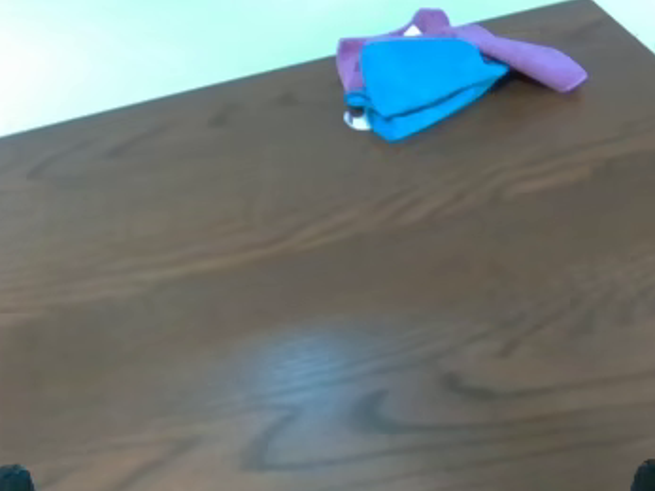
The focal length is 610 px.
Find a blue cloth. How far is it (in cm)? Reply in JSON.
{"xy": [427, 74], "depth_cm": 69.5}
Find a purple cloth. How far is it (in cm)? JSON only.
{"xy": [537, 61], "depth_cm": 70.6}
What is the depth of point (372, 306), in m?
0.56
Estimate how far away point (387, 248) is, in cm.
60.7
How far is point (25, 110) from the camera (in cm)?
83.6
